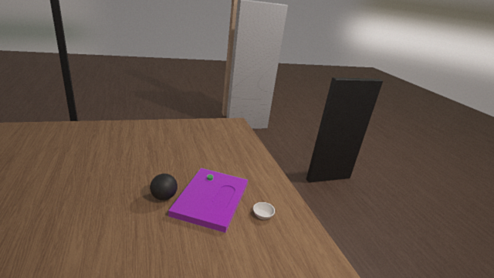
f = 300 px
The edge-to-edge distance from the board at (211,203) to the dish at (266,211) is 41 mm.
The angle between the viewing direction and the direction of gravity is 63 degrees.
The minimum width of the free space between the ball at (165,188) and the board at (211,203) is 12 mm.
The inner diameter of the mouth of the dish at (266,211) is 50 mm.
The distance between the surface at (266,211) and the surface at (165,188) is 256 mm.
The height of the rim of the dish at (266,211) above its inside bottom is 14 mm.
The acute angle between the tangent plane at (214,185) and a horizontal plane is 0 degrees.
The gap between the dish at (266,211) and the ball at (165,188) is 196 mm.
